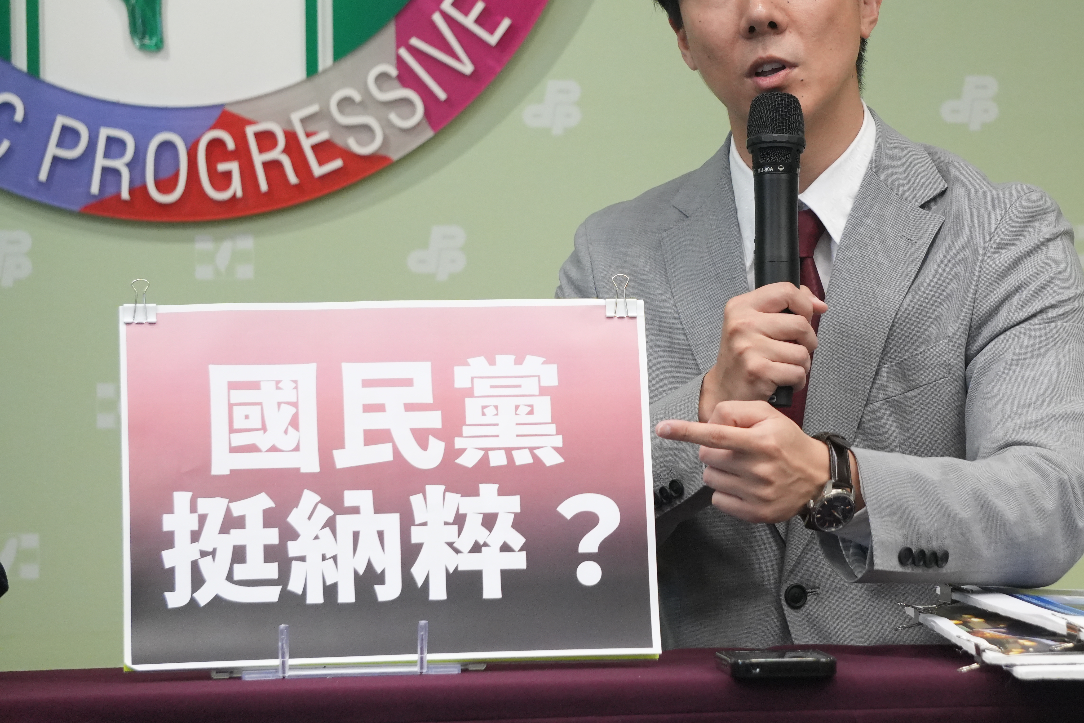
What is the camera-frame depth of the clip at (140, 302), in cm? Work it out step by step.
Edge pixels: (140, 277), (140, 324)
Physical size across the view ≈ 3.7 cm
Size in the image = 324 − 277 = 47 px
Focal length ≈ 6230 px
Depth = focal length × physical size ÷ size in the image = 6230 × 3.7 ÷ 47 = 490.4 cm
